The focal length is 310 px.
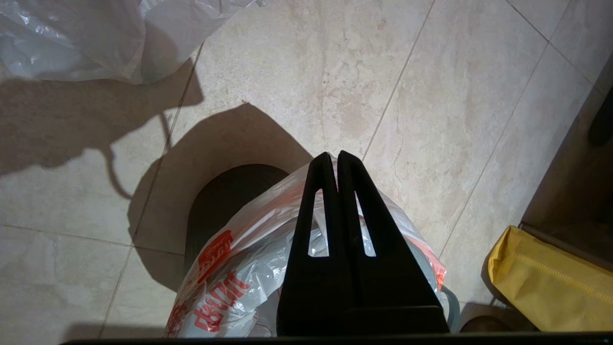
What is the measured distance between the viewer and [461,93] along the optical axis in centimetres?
57.8

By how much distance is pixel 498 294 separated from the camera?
0.809m

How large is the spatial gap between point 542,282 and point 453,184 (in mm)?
296

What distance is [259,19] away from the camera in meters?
0.420

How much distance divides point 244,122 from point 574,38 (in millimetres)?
710

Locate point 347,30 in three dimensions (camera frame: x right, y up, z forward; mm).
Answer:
(63, 219, 467)

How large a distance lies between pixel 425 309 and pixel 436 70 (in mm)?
559

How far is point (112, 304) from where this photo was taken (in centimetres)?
46.3

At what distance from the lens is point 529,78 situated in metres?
0.631

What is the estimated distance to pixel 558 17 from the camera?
61.0 centimetres

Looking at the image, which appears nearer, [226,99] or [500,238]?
[226,99]

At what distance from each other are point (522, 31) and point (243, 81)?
0.544 metres

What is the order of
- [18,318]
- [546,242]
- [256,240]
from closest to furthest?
1. [256,240]
2. [18,318]
3. [546,242]

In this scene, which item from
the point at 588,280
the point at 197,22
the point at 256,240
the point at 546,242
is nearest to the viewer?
the point at 256,240

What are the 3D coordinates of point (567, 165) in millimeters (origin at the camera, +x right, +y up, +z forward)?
(645, 29, 760)

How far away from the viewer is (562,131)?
71.8 cm

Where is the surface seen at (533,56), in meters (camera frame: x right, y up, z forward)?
(0.457, 0.241, 0.618)

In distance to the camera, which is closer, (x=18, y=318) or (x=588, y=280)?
(x=18, y=318)

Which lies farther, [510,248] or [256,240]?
[510,248]

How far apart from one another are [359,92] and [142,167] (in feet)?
1.123

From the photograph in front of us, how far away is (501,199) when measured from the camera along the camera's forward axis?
706 millimetres

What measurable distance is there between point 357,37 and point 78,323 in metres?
0.594

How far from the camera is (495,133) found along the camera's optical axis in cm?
64.0
